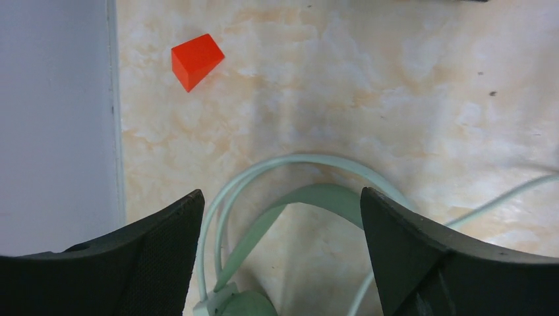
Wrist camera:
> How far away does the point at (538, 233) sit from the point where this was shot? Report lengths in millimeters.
197 millimeters
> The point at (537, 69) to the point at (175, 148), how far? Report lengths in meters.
0.285 meters
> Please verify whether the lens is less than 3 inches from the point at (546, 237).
no
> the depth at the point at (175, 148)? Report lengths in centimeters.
27.3 centimeters
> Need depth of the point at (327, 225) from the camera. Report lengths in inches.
9.6 inches
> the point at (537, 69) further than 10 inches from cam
no
